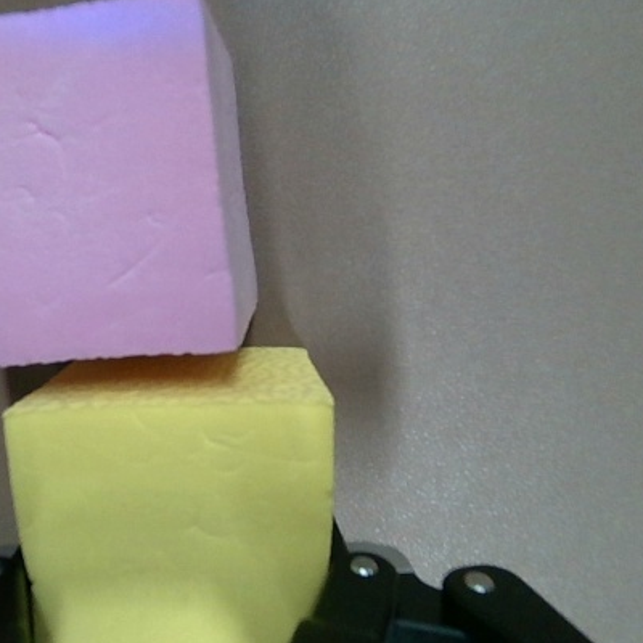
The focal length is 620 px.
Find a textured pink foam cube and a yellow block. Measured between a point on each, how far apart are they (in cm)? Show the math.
Textured pink foam cube: at (66, 151), depth ~ 10.8 cm
Yellow block: at (174, 476), depth ~ 10.7 cm
Gap across the image ~ 5.9 cm
Depth gap = 10.8 - 10.7 = 0.1 cm
Total distance = sqrt(gap across the image**2 + depth gap**2) = sqrt(5.9**2 + 0.1**2) = 5.9 cm
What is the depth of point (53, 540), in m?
0.11
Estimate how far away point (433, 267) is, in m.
0.16
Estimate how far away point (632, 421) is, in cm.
16.2
